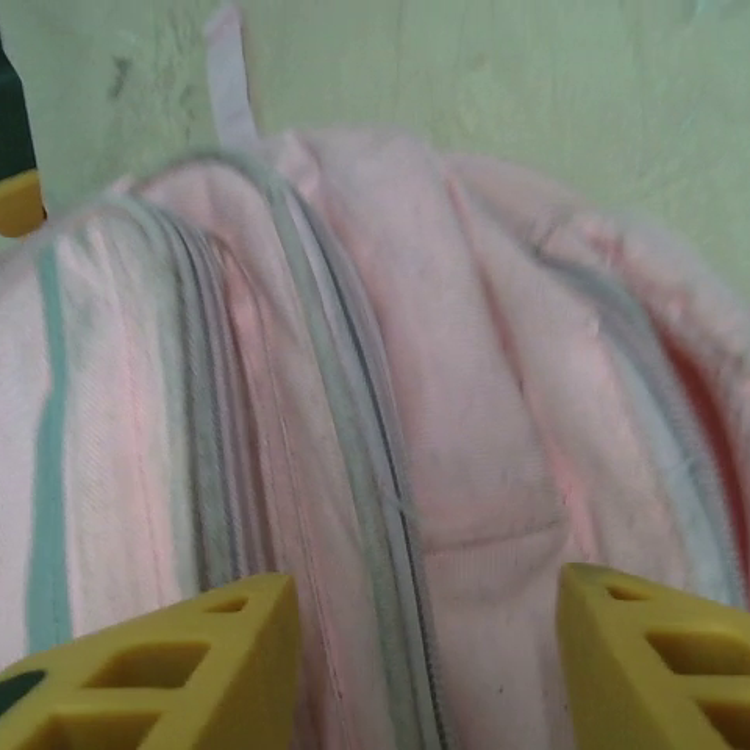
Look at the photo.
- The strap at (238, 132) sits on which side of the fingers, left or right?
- It's left for the strap at (238, 132).
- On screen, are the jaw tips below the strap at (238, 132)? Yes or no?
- Yes.
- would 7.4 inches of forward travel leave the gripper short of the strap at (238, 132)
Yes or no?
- Yes
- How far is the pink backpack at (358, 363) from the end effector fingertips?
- 1.8 inches, roughly.
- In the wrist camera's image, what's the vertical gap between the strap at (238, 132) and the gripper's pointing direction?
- Moving 1.8 inches up aligns it.
